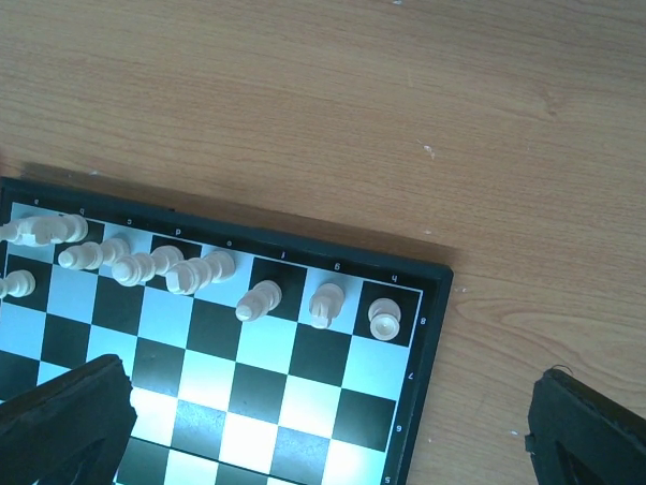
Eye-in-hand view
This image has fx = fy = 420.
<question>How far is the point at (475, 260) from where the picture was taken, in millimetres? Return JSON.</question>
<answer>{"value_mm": 237}</answer>
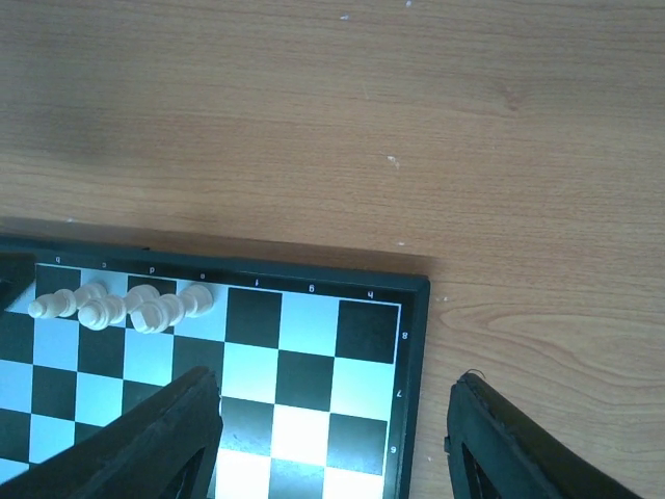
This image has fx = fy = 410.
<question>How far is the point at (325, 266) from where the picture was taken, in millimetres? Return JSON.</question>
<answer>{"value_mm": 236}</answer>
